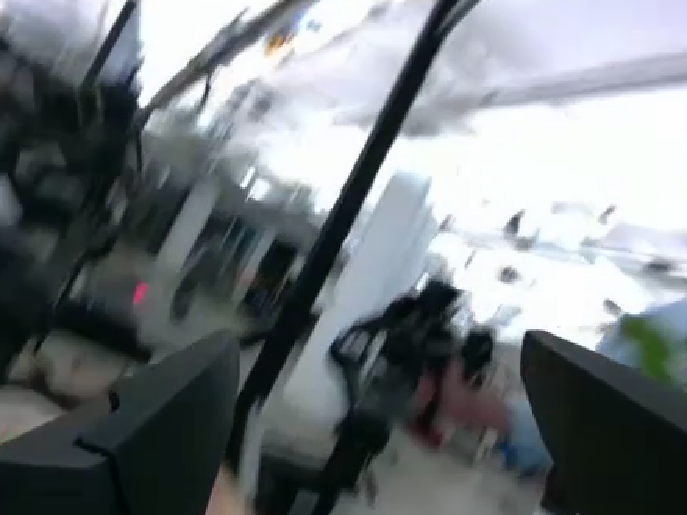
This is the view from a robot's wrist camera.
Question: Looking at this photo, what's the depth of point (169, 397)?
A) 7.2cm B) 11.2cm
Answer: A

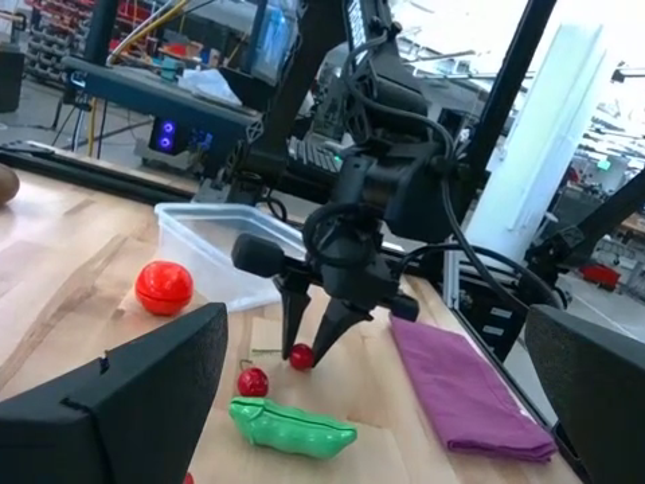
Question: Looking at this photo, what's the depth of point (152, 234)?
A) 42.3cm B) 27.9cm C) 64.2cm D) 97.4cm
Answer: C

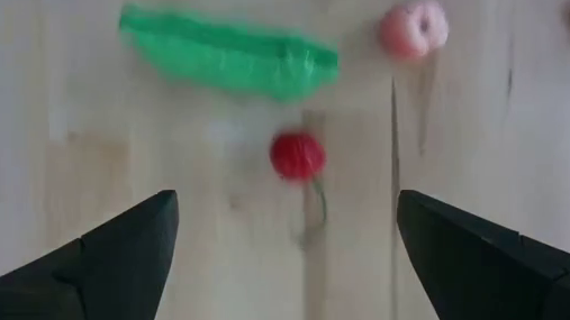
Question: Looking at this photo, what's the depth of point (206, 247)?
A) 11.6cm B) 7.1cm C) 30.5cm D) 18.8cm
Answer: D

